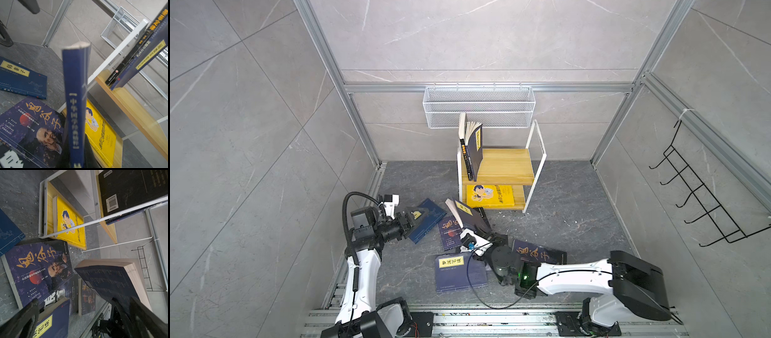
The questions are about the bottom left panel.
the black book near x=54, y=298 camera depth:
31 cm
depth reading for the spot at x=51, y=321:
27 cm
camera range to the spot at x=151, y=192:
20 cm
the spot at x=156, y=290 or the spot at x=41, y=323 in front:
the spot at x=41, y=323
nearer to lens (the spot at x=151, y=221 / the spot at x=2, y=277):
the spot at x=2, y=277
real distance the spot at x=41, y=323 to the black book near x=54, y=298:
8 cm
